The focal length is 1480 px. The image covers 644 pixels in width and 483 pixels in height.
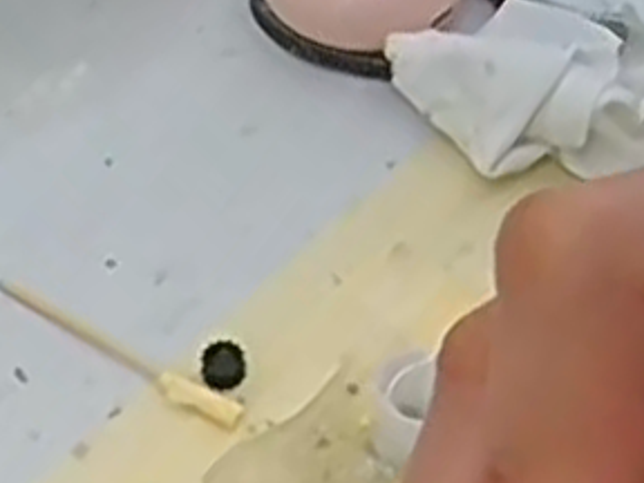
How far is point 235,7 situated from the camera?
1.193 ft

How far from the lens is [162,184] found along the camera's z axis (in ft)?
1.064

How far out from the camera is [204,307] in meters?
0.304

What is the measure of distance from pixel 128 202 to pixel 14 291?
0.107 feet

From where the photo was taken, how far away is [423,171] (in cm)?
33.0

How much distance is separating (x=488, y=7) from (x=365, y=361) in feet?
0.463

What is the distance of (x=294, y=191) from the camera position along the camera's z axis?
0.324m

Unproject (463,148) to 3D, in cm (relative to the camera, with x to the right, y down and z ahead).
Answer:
(3.2, -2.1, 33.1)

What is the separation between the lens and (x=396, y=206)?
0.321 meters

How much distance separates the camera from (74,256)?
0.311 m

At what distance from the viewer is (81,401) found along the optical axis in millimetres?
287

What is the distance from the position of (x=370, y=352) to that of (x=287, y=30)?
11.8cm

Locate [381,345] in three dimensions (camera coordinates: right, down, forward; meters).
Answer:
(0.011, 0.018, 0.260)

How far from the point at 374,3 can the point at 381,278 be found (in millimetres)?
92

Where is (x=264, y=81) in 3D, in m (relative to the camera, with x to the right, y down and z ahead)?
(-0.013, -0.038, 0.348)

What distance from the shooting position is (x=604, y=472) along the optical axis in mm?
125
